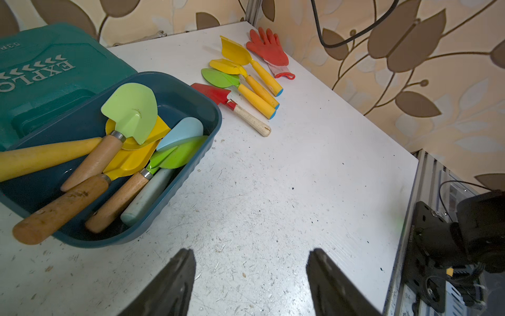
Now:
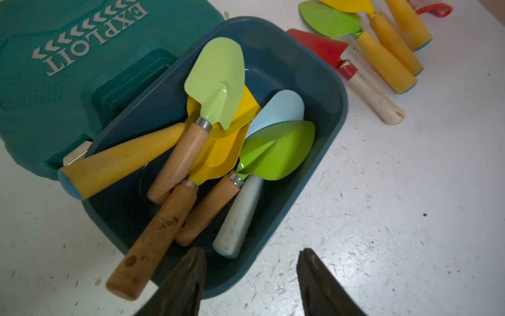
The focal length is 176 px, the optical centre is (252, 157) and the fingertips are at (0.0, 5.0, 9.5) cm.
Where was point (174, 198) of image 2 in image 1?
[86, 182]
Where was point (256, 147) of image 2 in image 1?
[163, 151]
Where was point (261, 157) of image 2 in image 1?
[166, 157]
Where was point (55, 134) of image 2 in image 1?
out of view
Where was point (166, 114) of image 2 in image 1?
[85, 133]
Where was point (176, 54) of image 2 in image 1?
[96, 92]
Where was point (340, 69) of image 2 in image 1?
[227, 104]
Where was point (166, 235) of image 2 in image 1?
[75, 201]
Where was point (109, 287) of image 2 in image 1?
[16, 227]
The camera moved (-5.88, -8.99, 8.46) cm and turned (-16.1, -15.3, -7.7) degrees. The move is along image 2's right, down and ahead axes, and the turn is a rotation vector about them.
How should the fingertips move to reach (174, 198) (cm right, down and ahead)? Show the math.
Match in image 1: (86, 182)
Lens distortion: small
With the camera's turn undone = (86, 182) rotated by (16.1, 15.3, 7.7) degrees = (158, 116)
Shift in y = 116 − 198 = -82 px
Pixels from centre = 116 − 157 = -41 px
Depth = (focal length × move down − pixels from centre × move ahead) / shift = (176 × (-8.99) − (-41) × 8.46) / (-82) = (-1582.24 − (-346.86)) / (-82) = -1235.38 / (-82) = 15.1 cm
Right of the camera ≈ -6.6 cm
Down from the camera ≈ 3.3 cm
From the fingertips = (right, down, depth) − fingertips = (-6.6, 3.3, 15.1) − (0.0, 5.0, 9.5) = (-6.6, -1.7, 5.6) cm
Between the fingers? no
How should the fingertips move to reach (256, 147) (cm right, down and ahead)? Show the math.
Match in image 1: (163, 151)
Lens distortion: small
With the camera's turn undone = (163, 151) rotated by (16.1, 15.3, 7.7) degrees = (218, 94)
Shift in y = 94 − 147 = -53 px
Pixels from centre = 94 − 157 = -63 px
Depth = (focal length × move down − pixels from centre × move ahead) / shift = (176 × (-8.99) − (-63) × 8.46) / (-53) = (-1582.24 − (-532.98)) / (-53) = -1049.26 / (-53) = 19.8 cm
Right of the camera = (x − centre x) × depth / focal length = (256 − 252) × 19.8 / 176 = 0.5 cm
Down from the camera = (y − centre y) × depth / focal length = (147 − 157) × 19.8 / 176 = -1.1 cm
From the fingertips = (right, down, depth) − fingertips = (0.5, -1.1, 19.8) − (0.0, 5.0, 9.5) = (0.5, -6.1, 10.3) cm
Between the fingers? no
